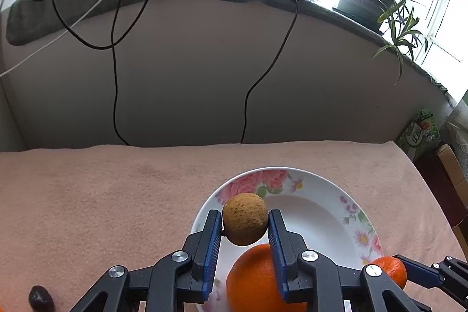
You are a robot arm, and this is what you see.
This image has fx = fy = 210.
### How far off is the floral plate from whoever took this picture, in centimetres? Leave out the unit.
20.4

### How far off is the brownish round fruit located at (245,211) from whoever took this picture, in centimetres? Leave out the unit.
11.1

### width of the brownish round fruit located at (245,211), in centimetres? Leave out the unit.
2.4

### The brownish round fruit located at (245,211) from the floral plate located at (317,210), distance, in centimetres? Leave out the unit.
12.1

